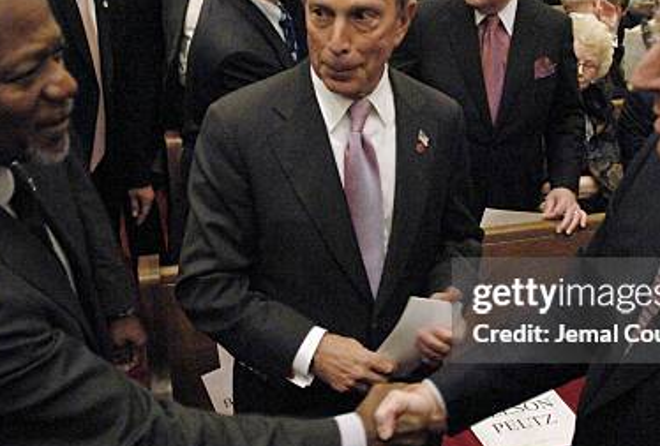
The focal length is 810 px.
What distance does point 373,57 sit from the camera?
178cm

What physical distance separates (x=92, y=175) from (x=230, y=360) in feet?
4.69

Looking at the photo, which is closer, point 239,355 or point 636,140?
point 239,355

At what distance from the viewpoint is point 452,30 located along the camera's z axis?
3.06 m

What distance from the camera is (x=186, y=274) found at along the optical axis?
5.97 feet

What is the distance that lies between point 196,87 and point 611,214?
64.0 inches

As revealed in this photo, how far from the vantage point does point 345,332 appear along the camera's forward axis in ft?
6.03

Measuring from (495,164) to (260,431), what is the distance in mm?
1832

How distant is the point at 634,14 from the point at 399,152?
6041 millimetres

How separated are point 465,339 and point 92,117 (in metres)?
2.08

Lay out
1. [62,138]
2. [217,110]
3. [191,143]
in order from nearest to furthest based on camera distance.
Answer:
1. [62,138]
2. [217,110]
3. [191,143]

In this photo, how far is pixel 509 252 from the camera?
2.51m

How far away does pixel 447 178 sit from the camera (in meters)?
1.91

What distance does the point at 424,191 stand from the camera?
184cm

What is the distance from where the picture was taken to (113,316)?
2.27 meters

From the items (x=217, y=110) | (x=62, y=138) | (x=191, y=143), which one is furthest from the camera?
(x=191, y=143)

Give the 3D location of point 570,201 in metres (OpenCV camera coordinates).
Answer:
(0.78, -0.07, 2.59)

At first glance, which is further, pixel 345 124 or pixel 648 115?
pixel 648 115

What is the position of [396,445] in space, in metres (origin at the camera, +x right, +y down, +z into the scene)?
(0.14, 0.45, 1.67)

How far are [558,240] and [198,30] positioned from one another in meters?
1.42

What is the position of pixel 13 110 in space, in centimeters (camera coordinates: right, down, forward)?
(-53, -19, 138)

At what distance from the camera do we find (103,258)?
2205mm
